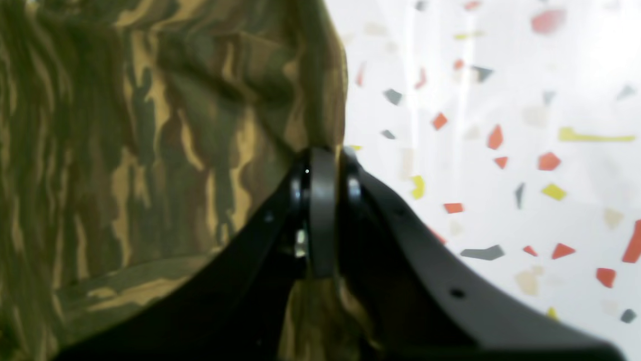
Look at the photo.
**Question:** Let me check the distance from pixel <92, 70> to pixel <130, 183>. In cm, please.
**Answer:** 8.7 cm.

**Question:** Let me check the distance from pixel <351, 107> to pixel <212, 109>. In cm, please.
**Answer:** 8.6 cm.

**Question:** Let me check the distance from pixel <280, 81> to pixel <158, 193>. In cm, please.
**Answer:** 11.8 cm.

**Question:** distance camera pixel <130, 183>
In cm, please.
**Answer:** 21.7 cm.

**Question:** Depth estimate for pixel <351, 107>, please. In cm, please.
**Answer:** 17.0 cm.

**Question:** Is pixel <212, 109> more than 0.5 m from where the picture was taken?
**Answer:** No.

